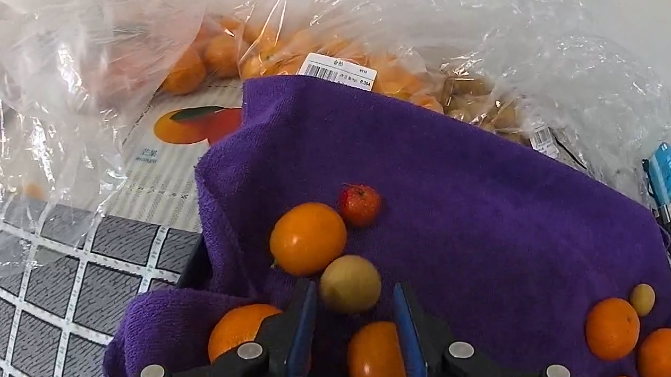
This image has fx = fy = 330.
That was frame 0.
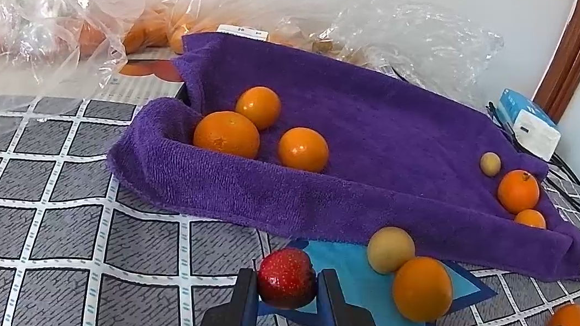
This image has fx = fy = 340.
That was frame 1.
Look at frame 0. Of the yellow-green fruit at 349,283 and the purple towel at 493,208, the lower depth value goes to the yellow-green fruit.
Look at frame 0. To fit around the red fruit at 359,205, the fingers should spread 2 centimetres.
